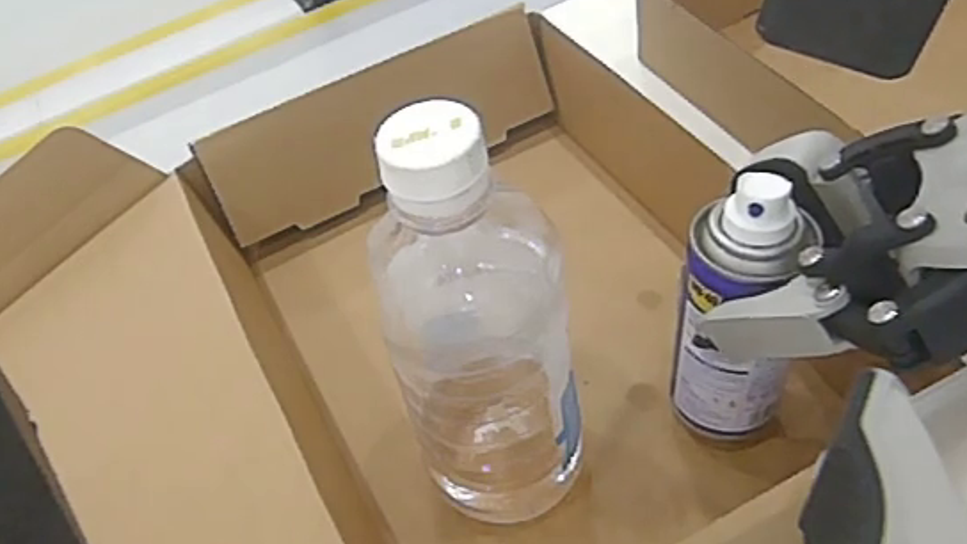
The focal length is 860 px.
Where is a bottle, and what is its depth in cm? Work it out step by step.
Position in the image: (464, 256)
Endpoints: (383, 328), (564, 294)
Size in the image = sqrt((564 - 383)^2 + (328 - 294)^2) = 184 px
Actual size ≈ 5.8 cm
Depth = focal length * actual size / size in the image = 860 * 5.8 / 184 = 27.1 cm
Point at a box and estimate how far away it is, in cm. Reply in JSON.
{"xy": [189, 342], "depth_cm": 37.4}
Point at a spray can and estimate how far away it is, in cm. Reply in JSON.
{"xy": [749, 237], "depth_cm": 27.8}
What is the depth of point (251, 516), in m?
0.309
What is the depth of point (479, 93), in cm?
48.7
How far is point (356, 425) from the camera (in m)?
0.400
